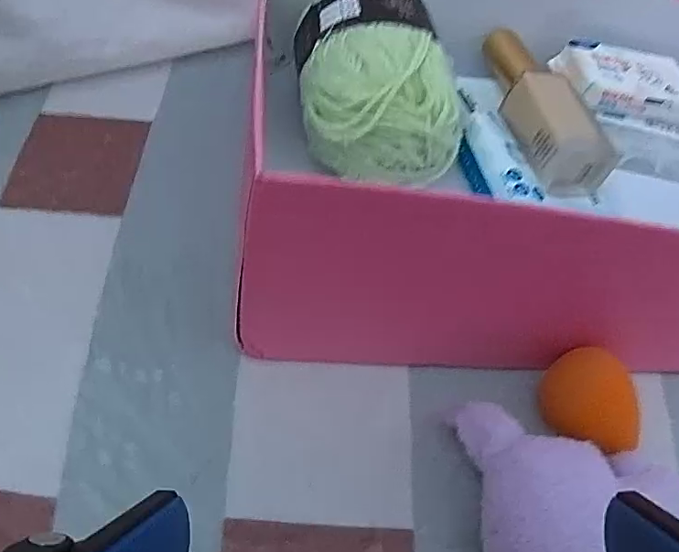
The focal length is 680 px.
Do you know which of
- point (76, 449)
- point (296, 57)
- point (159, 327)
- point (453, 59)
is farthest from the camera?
point (453, 59)

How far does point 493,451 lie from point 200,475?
106 mm

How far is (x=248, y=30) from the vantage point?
0.358 meters

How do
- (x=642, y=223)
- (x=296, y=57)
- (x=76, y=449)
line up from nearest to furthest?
(x=642, y=223) → (x=76, y=449) → (x=296, y=57)

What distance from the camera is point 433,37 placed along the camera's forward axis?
0.297m

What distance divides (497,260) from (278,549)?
4.87 inches

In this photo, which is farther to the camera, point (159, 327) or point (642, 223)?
point (159, 327)

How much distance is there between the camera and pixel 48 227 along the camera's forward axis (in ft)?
0.942

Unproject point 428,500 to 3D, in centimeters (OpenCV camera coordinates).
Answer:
(3.3, 8.3, 24.4)

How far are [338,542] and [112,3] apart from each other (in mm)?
280

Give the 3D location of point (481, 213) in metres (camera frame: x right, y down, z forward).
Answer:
(0.041, -0.018, 0.196)

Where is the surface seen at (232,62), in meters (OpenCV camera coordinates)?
(-0.060, -0.119, 0.367)

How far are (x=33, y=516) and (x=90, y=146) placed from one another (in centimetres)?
18.1

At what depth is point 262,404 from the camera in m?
0.256

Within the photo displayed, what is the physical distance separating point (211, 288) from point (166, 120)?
10.6cm

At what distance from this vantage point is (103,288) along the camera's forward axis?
27.4cm

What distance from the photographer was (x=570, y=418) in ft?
0.831

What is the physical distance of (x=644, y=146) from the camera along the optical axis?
353 mm

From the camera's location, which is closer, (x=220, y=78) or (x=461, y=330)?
(x=461, y=330)

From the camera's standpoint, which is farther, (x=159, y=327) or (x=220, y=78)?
(x=220, y=78)

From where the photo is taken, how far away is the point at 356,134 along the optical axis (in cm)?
27.5

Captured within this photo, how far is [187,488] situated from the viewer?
0.232 metres

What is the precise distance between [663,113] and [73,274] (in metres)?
0.311
